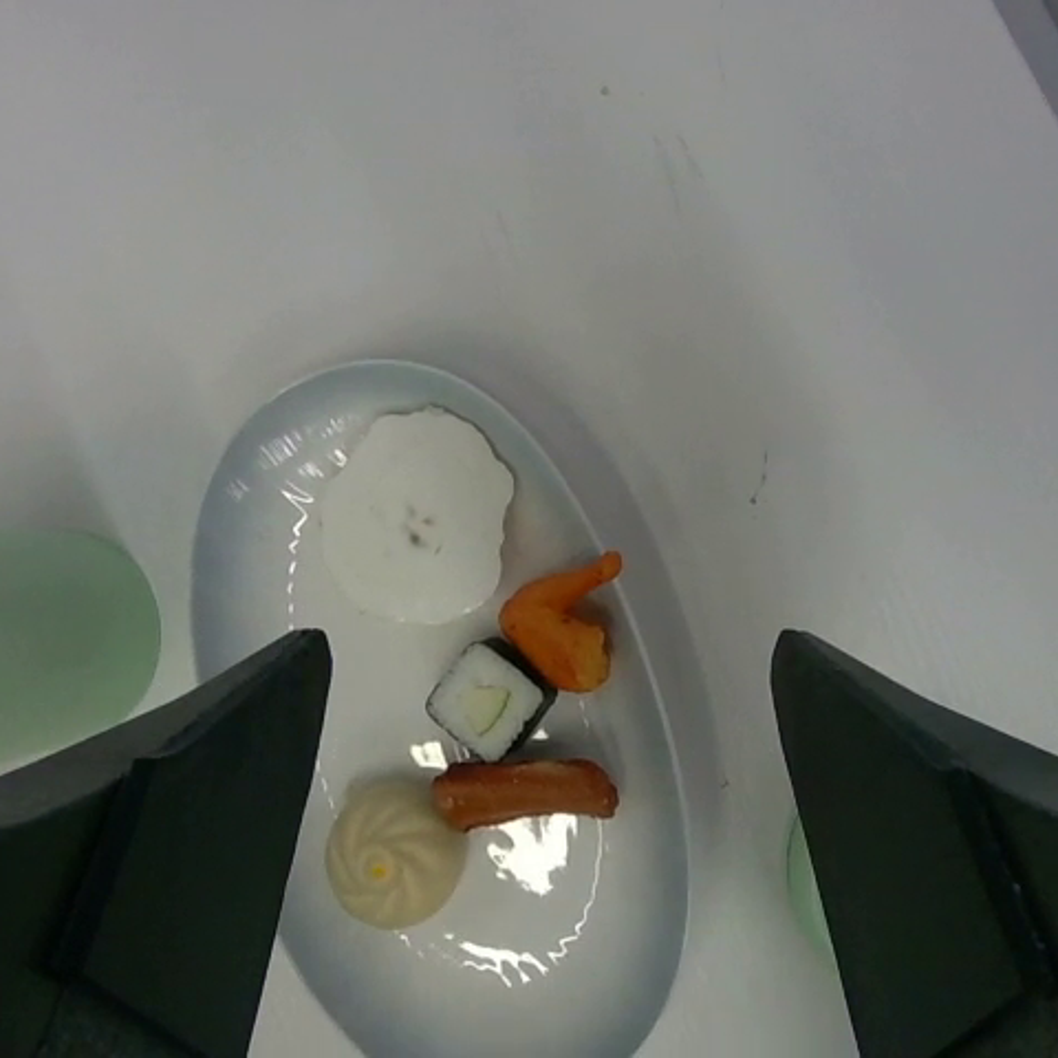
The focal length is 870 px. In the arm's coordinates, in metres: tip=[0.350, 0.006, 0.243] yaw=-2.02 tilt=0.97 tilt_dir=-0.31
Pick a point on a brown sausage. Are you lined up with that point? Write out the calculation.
Brown sausage: at (477, 794)
Going straight down, the gripper lands at: (664, 625)
Error right in the picture ≈ -0.075 m
Error up in the picture ≈ -0.068 m
Picture right, in the arm's axes = (cos(yaw), sin(yaw)) = (cos(-2.02), sin(-2.02)) = (-0.434, -0.901)
Picture up, in the arm's axes = (-sin(yaw), cos(yaw)) = (0.901, -0.434)
Move = error right × picture right + error up × picture up = -0.075 × (-0.434, -0.901) + (-0.068) × (0.901, -0.434) = (-0.029, 0.097) m
Target = tip + move = (0.350, 0.006) + (-0.029, 0.097) = (0.321, 0.103) m
Distance to move = √((-0.029)² + 0.097²) = 0.101 m
Lined up (within 0.02 m)? 0.101 ≥ 0.02, so no
